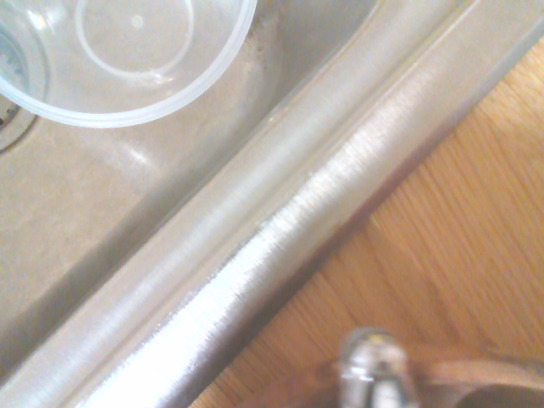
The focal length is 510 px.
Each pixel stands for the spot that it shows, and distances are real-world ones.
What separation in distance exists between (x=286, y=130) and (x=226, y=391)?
89mm

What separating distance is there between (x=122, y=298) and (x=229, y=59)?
0.16m

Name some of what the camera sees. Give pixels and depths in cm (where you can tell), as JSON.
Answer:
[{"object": "wooden counter", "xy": [458, 229], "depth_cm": 18.1}, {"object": "clear tub", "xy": [127, 60]}]

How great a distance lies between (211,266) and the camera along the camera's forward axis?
0.17 metres

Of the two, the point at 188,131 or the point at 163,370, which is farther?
the point at 188,131

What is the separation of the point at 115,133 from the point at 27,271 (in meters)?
0.11

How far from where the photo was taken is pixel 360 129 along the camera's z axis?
0.551 ft

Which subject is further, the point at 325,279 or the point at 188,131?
the point at 188,131

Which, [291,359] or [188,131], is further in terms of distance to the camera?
[188,131]

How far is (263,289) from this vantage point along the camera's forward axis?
165 mm

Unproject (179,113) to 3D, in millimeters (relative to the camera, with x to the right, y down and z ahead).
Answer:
(-63, -58, 350)

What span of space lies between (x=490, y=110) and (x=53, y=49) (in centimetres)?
27.5

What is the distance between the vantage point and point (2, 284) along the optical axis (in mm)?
343

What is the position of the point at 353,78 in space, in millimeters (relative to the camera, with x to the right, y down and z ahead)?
(27, -40, 171)

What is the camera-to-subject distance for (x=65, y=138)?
349 millimetres

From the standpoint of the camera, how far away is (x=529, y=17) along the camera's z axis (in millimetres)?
176

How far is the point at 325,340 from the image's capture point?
0.580 ft

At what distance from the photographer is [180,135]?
35.0 cm
